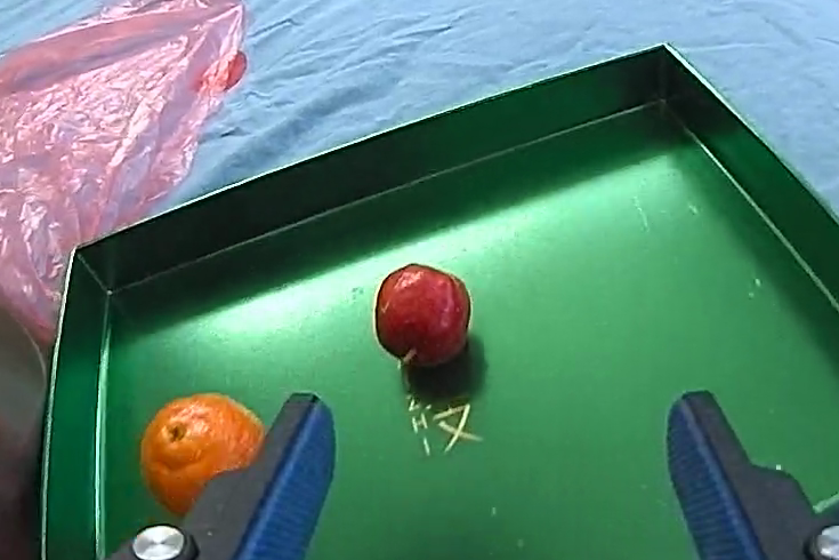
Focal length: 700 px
Q1. Suppose a light puff of air blows the orange @ [200, 438] slightly toward the camera's left. Do the orange @ [200, 438] and the red apple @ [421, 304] end up further apart or closer together? Return JSON.
A1. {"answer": "further apart"}

Q2. Suppose a detector swapped the horizontal pixel positions of the red apple and the orange @ [200, 438], with x growing rightward. Would the x-value it gives the red apple be too small or too large? Return JSON.
A2. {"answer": "too small"}

